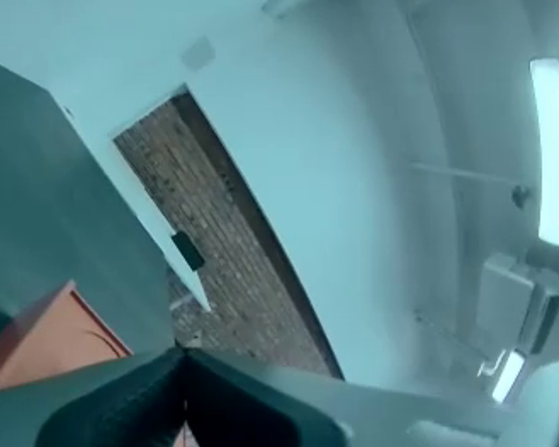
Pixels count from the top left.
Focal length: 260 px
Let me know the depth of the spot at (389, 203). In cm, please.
256.6 cm
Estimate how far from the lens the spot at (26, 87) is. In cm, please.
40.9 cm
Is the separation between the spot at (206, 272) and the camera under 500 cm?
Yes
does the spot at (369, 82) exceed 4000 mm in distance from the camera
No
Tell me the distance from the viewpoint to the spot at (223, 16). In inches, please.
45.0 in
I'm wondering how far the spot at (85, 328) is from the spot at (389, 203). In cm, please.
271.7 cm
